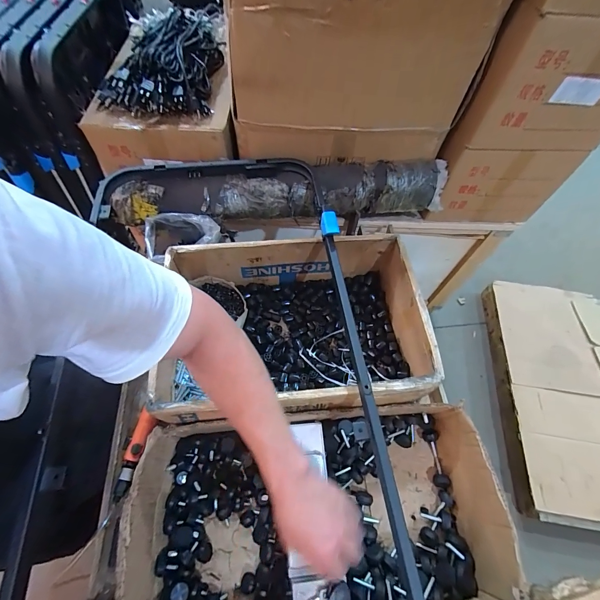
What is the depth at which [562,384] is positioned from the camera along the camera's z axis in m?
1.337

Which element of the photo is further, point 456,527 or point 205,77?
point 205,77

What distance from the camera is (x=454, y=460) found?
620 millimetres

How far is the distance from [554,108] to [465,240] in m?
0.464

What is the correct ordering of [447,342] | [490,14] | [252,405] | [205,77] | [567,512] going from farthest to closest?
[447,342] → [567,512] → [205,77] → [490,14] → [252,405]

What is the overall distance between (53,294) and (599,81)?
0.990m

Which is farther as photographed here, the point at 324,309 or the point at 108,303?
the point at 324,309

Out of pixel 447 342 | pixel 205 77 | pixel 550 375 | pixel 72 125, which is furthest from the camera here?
pixel 447 342

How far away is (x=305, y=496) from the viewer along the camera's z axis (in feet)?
1.352

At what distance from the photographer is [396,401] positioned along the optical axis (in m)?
0.574

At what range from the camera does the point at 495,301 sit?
157.4cm

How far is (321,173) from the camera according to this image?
31.43 inches

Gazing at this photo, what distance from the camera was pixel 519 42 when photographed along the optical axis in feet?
1.939

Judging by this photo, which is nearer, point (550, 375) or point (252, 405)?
point (252, 405)

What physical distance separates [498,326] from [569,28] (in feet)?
4.075

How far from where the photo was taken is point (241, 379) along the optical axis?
0.402 meters

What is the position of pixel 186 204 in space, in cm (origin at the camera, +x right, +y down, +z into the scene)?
(-28.0, -23.4, 77.1)

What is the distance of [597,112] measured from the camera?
2.298ft

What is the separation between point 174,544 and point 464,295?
1638 millimetres

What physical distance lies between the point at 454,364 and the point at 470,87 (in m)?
1.255

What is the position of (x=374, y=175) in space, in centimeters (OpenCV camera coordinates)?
(19.1, -32.0, 80.8)

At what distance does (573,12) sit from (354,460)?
898mm

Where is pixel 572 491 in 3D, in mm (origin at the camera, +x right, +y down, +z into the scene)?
(1000, 702, 1153)
